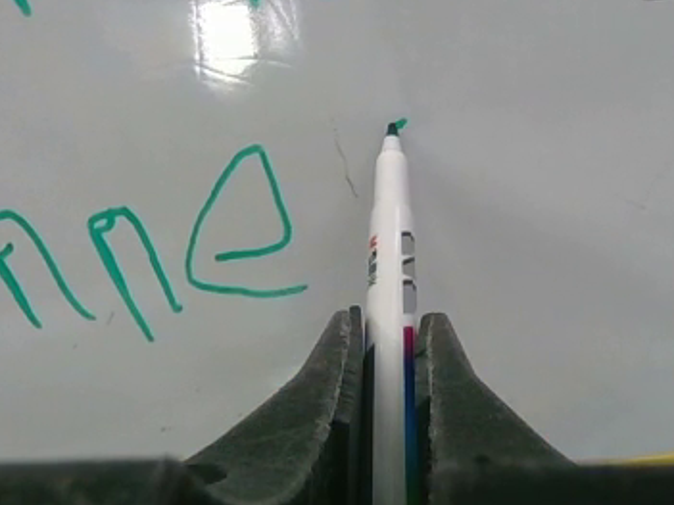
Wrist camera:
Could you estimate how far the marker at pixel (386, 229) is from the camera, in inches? Its depth is about 6.5in.
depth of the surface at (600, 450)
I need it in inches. About 10.1in.
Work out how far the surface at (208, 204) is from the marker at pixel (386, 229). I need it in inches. Straight line: 2.6in.
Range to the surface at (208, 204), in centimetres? Depth: 21.2cm.
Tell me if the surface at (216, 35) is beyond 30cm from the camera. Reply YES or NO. NO.
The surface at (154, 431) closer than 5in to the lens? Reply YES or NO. NO.
